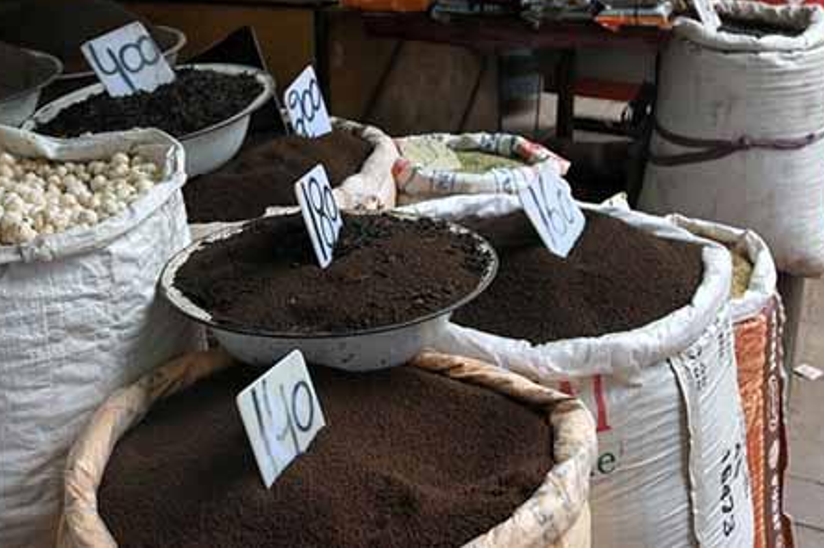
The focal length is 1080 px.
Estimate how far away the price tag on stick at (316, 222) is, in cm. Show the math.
Edges: (305, 173), (332, 260)
Real size ~ 11.1 cm
Size in the image = sqrt((332 - 305)**2 + (260 - 173)**2) = 91 px
Depth = focal length * real size / size in the image = 1080 * 11.1 / 91 = 131.7 cm
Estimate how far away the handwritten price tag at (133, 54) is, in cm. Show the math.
Edges: (97, 78), (159, 47)
Real size ~ 12.2 cm
Size in the image = sqrt((159 - 97)**2 + (78 - 47)**2) = 69 px
Depth = focal length * real size / size in the image = 1080 * 12.2 / 69 = 191.0 cm
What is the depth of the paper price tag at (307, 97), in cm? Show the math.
Edges: (304, 68), (326, 134)
Real size ~ 12.4 cm
Size in the image = sqrt((326 - 304)**2 + (134 - 68)**2) = 70 px
Depth = focal length * real size / size in the image = 1080 * 12.4 / 70 = 191.3 cm
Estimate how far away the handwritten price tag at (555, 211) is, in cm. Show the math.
Edges: (530, 171), (574, 246)
Real size ~ 11.6 cm
Size in the image = sqrt((574 - 530)**2 + (246 - 171)**2) = 87 px
Depth = focal length * real size / size in the image = 1080 * 11.6 / 87 = 144.0 cm
